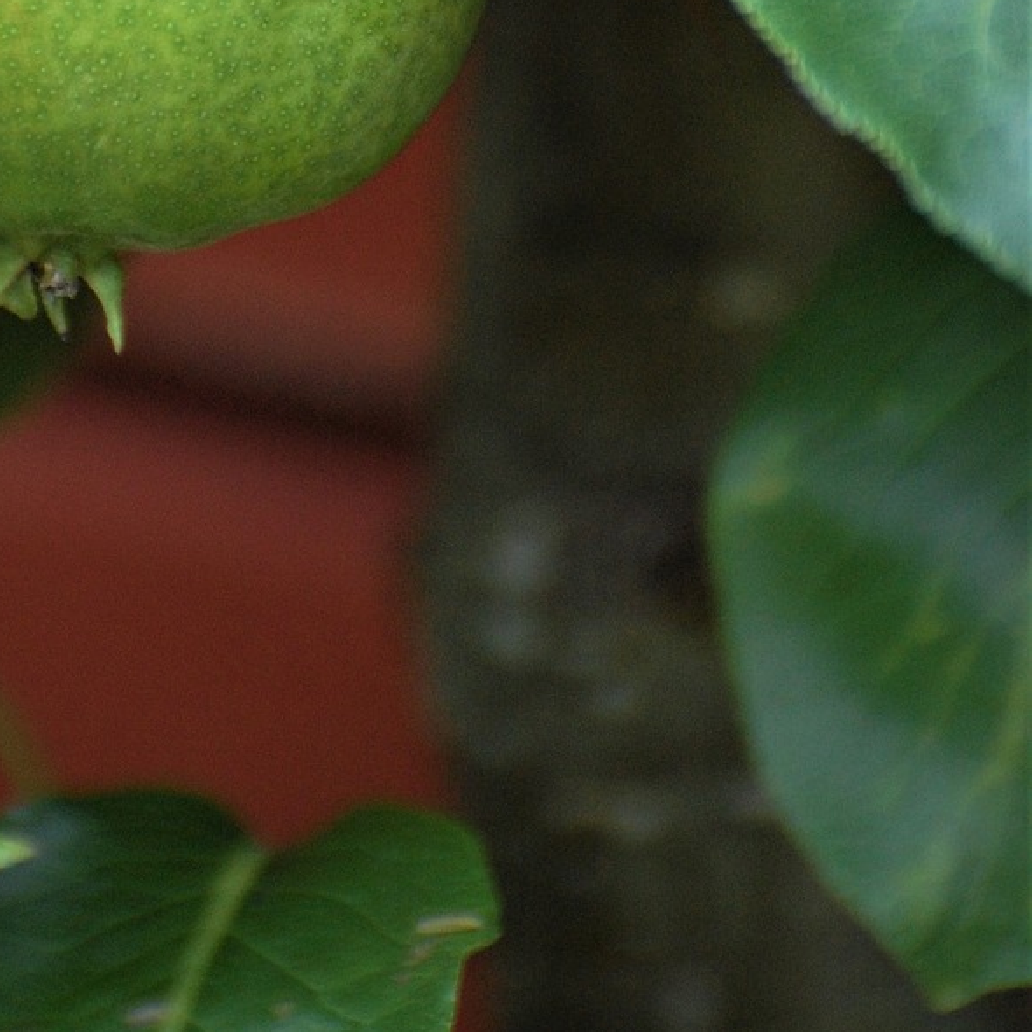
Give me the depth of the green leaf near x=894, y=600. [meters]

0.358

